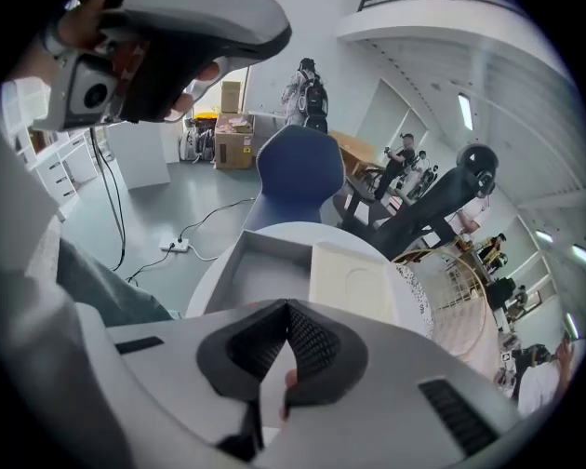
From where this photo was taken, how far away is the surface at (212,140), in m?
Roughly 1.614 metres from the viewpoint.
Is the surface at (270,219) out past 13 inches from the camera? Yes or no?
Yes
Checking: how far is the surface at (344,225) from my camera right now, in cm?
About 82.5 centimetres from the camera.
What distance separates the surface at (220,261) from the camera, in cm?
About 23.7 centimetres from the camera.
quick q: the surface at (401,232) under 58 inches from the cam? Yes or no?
Yes
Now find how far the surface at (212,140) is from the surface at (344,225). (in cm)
About 210.6 centimetres, straight-line.
